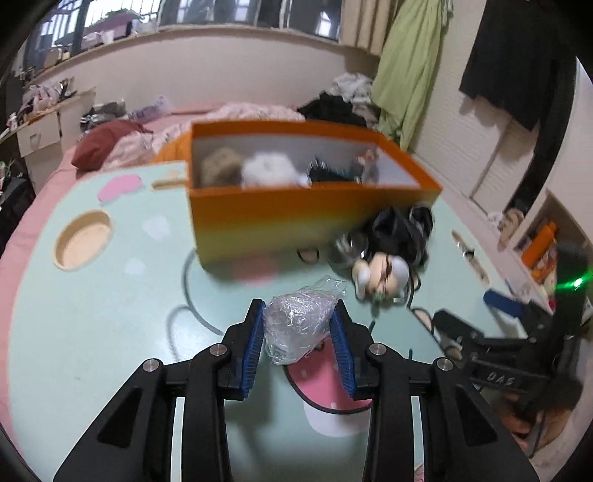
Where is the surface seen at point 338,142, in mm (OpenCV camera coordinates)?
(49, -119, 239)

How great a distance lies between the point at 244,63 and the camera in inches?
37.47

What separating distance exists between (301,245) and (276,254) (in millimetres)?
20

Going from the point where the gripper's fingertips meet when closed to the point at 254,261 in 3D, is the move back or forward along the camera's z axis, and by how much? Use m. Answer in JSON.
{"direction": "forward", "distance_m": 0.033}

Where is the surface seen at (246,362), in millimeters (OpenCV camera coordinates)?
(-17, 41, 71)

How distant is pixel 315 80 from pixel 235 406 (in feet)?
5.094

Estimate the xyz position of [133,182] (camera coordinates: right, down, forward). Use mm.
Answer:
(-183, -73, 202)

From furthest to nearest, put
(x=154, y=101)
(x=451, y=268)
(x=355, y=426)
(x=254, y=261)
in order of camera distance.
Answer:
(x=154, y=101), (x=451, y=268), (x=254, y=261), (x=355, y=426)

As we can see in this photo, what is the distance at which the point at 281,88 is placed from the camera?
45.10 inches

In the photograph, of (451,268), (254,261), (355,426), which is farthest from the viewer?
(451,268)

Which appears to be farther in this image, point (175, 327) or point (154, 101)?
point (154, 101)

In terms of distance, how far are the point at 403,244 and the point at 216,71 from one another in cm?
135.9

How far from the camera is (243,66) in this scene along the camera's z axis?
3.178 feet

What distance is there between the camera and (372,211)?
16.4 centimetres

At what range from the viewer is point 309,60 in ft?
3.400

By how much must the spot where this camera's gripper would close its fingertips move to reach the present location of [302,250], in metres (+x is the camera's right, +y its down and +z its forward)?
(0.006, -0.032, 0.047)

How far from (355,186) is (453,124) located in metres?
1.176

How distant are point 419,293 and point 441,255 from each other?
8.2 centimetres

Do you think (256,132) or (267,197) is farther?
(256,132)

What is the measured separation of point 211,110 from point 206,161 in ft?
3.929

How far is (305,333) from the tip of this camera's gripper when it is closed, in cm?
2.4

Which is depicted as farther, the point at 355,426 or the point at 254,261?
the point at 254,261

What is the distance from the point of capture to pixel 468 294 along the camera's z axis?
0.198m

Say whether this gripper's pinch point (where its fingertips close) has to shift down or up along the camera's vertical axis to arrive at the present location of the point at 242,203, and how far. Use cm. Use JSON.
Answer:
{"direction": "up", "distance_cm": 5.7}

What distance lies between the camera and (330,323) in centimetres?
11.1

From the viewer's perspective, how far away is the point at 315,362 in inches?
4.75

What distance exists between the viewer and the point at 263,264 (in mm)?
164
